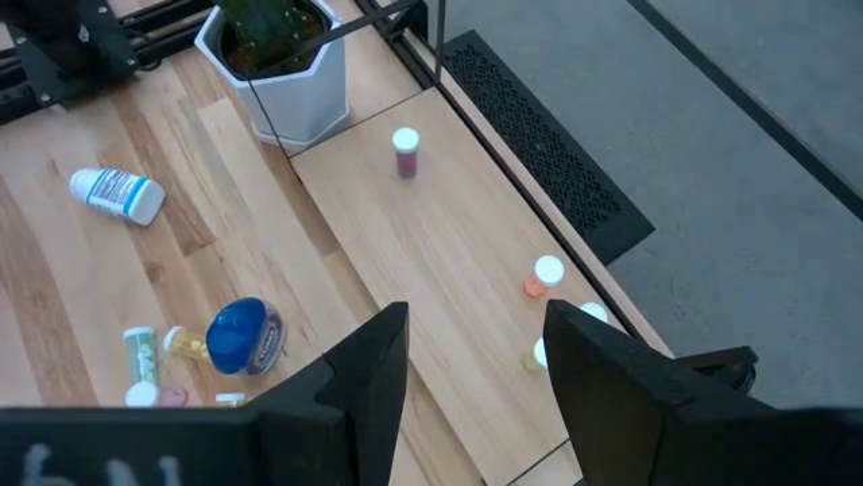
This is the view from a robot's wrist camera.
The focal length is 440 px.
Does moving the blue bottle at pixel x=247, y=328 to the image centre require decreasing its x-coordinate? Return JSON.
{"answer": "no"}

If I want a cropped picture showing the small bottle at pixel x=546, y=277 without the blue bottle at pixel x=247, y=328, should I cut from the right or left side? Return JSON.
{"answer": "left"}

